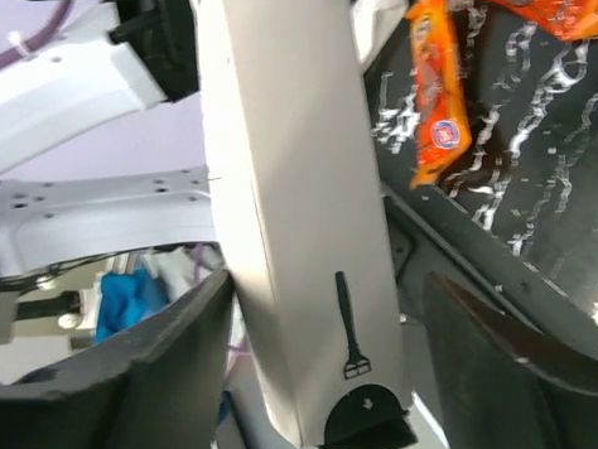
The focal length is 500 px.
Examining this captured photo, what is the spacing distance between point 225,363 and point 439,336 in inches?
2.13

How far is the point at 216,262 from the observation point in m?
0.791

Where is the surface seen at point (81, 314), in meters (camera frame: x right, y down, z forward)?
(-0.611, 0.254, 1.438)

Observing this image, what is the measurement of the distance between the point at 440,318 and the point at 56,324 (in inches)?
60.86

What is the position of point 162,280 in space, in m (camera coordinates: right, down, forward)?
(-0.221, 0.091, 0.821)

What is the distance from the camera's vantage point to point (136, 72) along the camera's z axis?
1.009ft

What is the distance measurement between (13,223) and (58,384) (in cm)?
35.6

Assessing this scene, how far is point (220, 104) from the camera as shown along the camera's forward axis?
12.5 cm

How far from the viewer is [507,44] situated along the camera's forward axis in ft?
1.289

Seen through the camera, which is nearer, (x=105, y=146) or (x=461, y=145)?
(x=461, y=145)

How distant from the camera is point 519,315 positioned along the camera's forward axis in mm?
376

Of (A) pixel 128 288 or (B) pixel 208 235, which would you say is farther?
(A) pixel 128 288

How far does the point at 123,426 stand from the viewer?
0.219 ft

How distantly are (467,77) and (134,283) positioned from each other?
587 mm

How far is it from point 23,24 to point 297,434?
0.626m

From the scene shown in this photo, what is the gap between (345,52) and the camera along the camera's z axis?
12.1 centimetres

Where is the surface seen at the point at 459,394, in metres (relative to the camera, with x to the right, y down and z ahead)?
(0.033, 0.035, 0.100)

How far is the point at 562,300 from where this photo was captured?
34.5cm

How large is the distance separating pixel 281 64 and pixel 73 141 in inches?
25.57

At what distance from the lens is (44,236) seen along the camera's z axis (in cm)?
38.5

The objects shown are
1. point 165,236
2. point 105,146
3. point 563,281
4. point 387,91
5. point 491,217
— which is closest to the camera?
point 563,281

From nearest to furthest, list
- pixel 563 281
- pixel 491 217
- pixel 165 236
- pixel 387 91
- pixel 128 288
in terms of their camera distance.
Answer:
1. pixel 563 281
2. pixel 491 217
3. pixel 165 236
4. pixel 387 91
5. pixel 128 288

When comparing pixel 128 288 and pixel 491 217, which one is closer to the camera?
pixel 491 217
